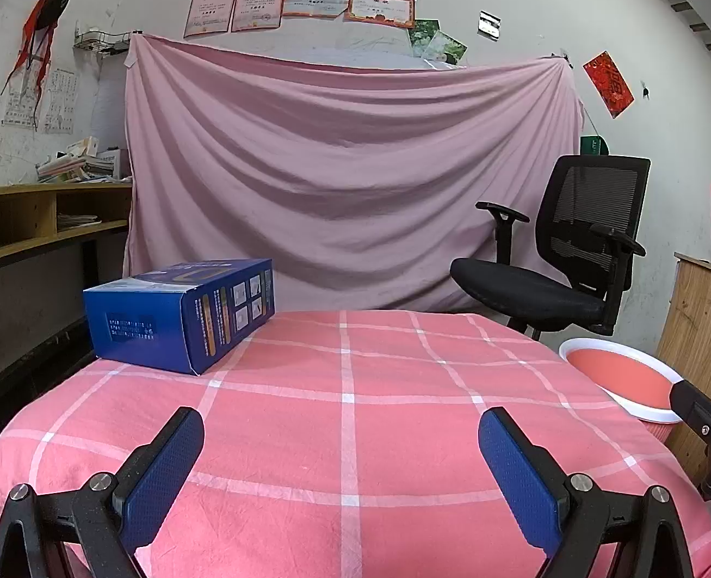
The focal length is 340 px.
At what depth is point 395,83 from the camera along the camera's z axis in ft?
3.499

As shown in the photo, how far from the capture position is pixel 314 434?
0.670ft

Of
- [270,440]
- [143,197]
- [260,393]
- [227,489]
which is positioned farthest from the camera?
[143,197]

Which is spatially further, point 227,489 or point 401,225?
point 401,225

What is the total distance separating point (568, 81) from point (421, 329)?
5.007 feet

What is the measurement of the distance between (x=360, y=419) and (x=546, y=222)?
1.173 meters

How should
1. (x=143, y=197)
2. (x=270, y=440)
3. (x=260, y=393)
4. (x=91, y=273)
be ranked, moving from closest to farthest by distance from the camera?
(x=270, y=440) → (x=260, y=393) → (x=143, y=197) → (x=91, y=273)

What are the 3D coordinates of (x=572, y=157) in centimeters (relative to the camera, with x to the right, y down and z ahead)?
(82.7, -51.5, 100.5)

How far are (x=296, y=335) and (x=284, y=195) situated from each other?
0.843 metres

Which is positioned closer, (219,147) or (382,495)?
(382,495)

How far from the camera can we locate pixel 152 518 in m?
0.057

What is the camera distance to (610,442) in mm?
187

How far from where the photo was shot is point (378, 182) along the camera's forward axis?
44.69 inches

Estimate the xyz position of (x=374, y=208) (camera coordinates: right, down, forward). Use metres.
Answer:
(0.069, -0.286, 1.168)

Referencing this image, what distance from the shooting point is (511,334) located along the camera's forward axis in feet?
1.563

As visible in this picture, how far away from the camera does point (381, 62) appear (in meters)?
1.077

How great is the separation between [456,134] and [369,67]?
1.365 feet

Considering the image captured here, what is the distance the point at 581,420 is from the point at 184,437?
11.86 inches

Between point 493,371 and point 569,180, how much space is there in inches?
42.02

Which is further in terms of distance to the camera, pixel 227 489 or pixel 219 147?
pixel 219 147

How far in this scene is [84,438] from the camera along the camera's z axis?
0.483ft

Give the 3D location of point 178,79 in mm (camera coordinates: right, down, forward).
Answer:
(-633, -795, 927)

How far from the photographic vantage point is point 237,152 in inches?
41.01
